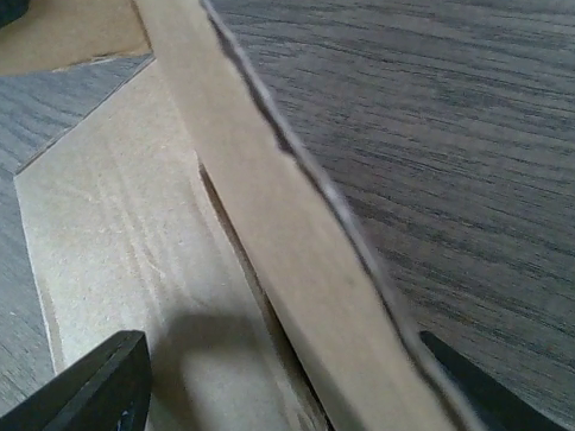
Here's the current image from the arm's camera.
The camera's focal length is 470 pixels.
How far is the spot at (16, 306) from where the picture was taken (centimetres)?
26.1 centimetres
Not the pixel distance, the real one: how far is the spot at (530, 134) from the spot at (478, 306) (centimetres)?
6.5 centimetres
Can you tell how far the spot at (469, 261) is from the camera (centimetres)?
17.1 centimetres
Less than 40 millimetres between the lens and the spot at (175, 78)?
No
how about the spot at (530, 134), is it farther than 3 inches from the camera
Yes
